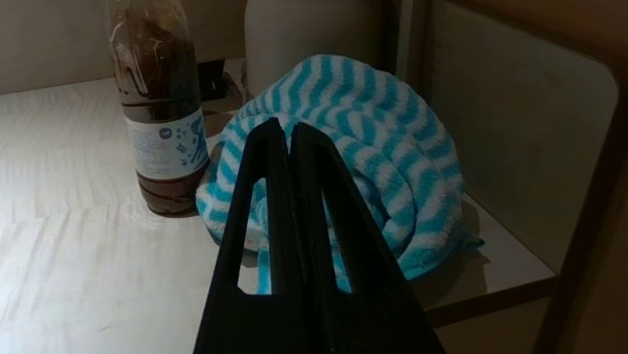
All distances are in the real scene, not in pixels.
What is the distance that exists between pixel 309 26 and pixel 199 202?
0.621ft

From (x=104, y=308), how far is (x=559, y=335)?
35.4cm

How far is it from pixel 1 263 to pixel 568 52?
1.464 ft

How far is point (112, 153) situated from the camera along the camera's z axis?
538 millimetres

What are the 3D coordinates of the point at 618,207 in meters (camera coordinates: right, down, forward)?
(0.195, 0.019, 0.351)

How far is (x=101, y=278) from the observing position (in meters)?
0.378

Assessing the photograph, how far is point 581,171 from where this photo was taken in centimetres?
34.6

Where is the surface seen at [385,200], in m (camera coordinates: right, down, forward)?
(0.045, 0.015, 0.337)

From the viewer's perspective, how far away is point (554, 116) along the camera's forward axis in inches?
13.99

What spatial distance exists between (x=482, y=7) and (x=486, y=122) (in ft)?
0.300

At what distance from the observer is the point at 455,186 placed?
377mm

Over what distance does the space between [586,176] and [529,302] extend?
10.6cm

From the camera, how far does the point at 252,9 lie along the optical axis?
19.00 inches

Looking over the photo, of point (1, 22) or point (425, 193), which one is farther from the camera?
point (1, 22)

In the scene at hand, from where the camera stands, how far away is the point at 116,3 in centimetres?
35.4

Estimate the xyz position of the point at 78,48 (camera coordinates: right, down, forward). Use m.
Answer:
(-0.340, -0.186, 0.685)

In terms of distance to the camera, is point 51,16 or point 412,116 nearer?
point 412,116

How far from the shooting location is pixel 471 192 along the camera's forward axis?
462 mm

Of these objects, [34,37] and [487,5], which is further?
[34,37]

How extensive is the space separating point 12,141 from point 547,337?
0.588 meters

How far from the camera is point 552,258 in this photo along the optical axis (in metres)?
0.387
